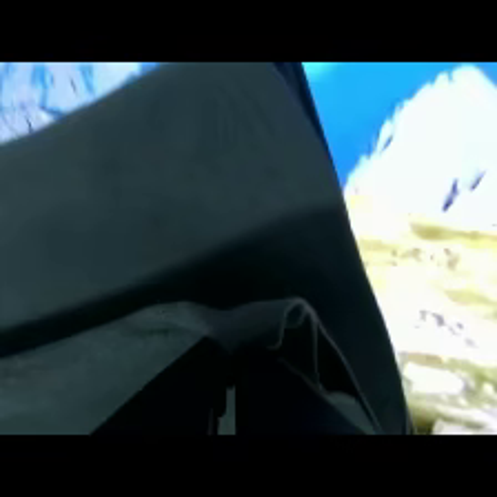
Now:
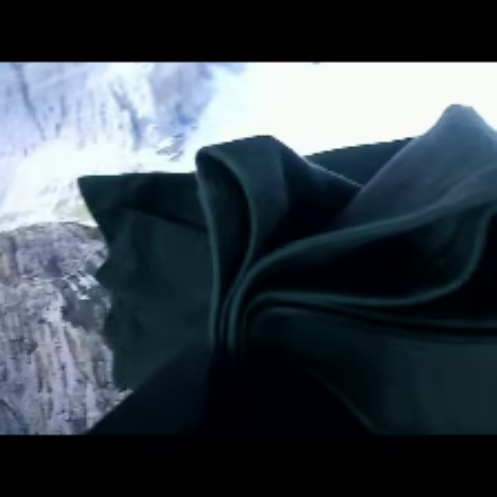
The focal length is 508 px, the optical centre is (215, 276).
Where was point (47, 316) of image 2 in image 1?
out of view
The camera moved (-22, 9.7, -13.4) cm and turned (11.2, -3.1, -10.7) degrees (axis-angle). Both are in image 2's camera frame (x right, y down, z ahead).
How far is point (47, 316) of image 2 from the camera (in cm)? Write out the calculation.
In image 1: out of view, so can't triangulate
Estimated depth ≈ 62.8 cm
